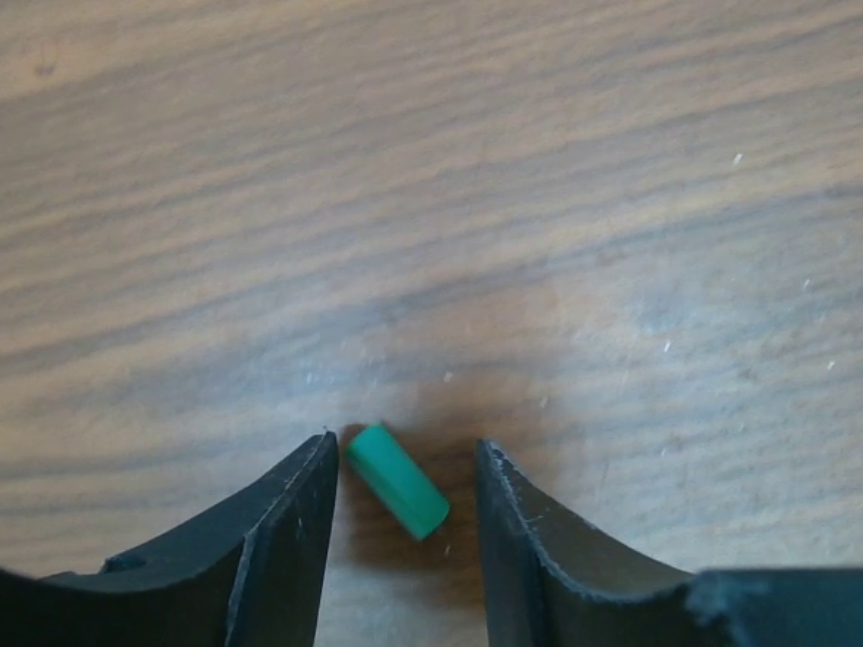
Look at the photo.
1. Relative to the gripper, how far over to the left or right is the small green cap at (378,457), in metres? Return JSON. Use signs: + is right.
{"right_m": -0.006}
